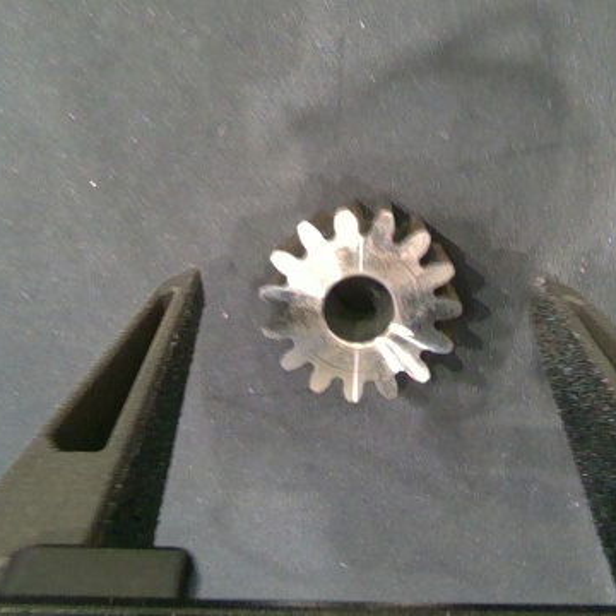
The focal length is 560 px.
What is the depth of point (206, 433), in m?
0.155
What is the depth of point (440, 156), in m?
0.127
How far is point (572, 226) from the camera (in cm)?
12.9
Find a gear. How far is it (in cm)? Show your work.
Location: (341, 332)
Endpoints: (277, 311), (454, 294)
Size in pixels = sqrt((454 - 277)**2 + (311 - 294)**2) = 178 px
Physical size ~ 3.7 cm
Depth = focal length * physical size / size in pixels = 560 * 3.7 / 178 = 11.6 cm
